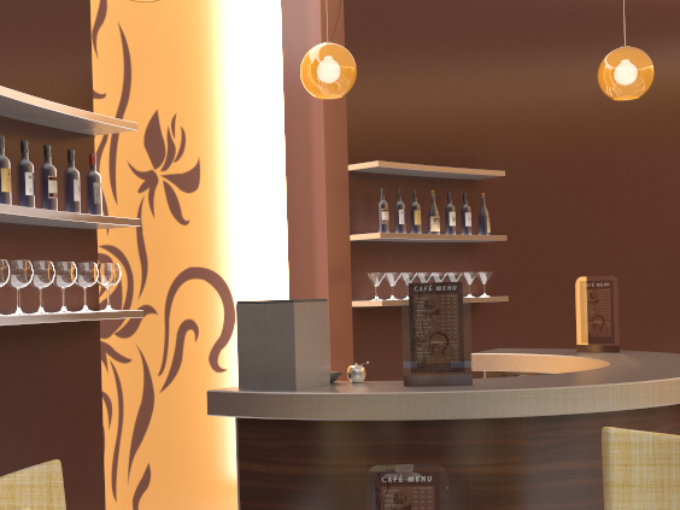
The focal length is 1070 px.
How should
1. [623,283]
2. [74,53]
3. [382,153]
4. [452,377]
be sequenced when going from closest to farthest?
1. [452,377]
2. [74,53]
3. [382,153]
4. [623,283]

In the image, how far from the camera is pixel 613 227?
844cm

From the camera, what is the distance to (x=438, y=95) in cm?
752

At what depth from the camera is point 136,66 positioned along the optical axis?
640 cm

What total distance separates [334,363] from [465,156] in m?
1.83

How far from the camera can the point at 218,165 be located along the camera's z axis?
22.9ft

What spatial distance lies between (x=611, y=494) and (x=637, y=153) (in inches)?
222

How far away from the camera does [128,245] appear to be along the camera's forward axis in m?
6.26

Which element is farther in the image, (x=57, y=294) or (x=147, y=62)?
(x=147, y=62)

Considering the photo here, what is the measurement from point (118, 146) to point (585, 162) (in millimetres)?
3783

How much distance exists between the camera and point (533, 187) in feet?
26.4

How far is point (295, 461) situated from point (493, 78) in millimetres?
4595

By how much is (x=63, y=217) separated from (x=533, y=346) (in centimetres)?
452

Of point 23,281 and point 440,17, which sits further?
point 440,17

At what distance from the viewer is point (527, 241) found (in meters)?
8.00

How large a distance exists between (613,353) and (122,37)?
131 inches

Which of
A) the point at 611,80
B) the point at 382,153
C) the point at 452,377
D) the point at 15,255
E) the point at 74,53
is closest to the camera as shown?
the point at 452,377

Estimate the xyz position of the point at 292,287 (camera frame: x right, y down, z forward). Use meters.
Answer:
(-0.36, 0.25, 8.05)

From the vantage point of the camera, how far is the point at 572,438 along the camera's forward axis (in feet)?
13.0

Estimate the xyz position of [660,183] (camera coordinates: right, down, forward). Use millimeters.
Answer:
(2503, -551, 8651)

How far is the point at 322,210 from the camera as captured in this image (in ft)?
26.0

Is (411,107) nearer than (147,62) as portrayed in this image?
No

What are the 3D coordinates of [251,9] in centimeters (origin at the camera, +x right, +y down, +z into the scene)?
(-61, -167, 734)
